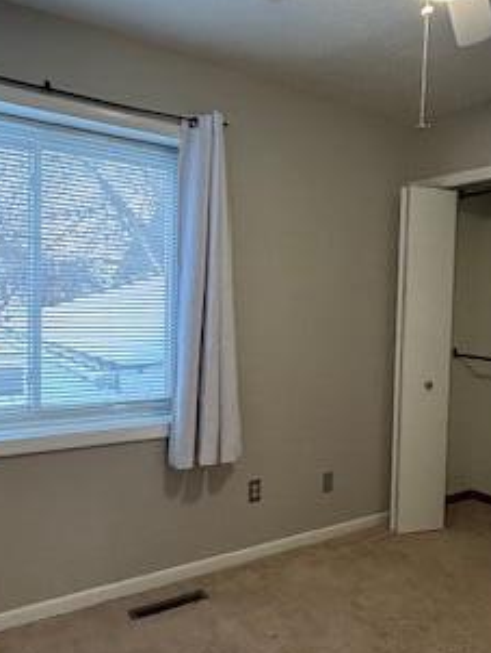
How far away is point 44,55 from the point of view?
8.49 ft

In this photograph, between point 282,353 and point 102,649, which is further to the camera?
point 282,353

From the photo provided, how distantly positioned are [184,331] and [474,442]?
2.35 metres

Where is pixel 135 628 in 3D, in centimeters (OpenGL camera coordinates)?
(-44, -124, -257)

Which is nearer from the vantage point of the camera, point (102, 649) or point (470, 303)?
point (102, 649)

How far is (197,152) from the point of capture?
111 inches

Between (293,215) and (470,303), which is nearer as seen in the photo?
(293,215)

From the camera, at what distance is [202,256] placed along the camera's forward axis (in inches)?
111

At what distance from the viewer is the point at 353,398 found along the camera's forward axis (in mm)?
3527

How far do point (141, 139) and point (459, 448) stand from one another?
9.41ft

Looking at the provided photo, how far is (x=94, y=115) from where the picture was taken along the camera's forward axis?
8.78 feet

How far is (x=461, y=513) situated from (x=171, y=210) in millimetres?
2596

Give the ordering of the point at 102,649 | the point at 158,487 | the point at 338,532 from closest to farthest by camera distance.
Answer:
the point at 102,649 < the point at 158,487 < the point at 338,532

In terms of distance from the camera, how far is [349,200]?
11.2 feet

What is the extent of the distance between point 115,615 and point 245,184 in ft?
6.69

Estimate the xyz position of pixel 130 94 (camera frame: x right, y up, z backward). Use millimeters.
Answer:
(-480, 1008, -2775)

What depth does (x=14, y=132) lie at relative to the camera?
2.60 metres

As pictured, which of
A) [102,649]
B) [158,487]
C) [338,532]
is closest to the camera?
[102,649]

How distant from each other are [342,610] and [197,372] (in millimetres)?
1225

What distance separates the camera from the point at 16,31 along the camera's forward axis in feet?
8.29

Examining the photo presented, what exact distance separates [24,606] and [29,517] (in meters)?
0.36

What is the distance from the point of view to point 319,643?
2391mm

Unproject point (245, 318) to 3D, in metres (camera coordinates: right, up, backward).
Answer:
(0.02, 0.04, -3.11)
